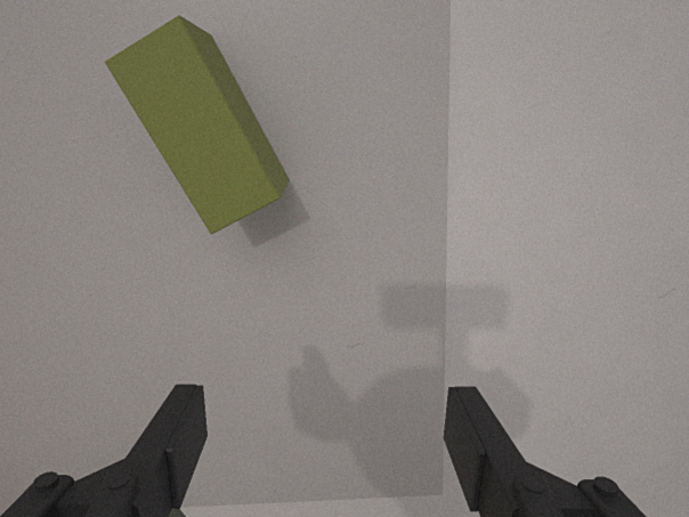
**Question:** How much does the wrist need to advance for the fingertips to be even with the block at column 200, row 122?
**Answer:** 9 centimeters

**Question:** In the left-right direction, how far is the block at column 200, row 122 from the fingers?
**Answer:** 5 centimeters to the left

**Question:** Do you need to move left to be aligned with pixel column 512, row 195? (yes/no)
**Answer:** No

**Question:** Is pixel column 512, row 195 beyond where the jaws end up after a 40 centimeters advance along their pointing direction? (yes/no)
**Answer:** No

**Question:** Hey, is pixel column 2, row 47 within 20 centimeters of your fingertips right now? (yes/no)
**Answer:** No

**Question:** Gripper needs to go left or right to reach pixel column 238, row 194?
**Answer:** Left

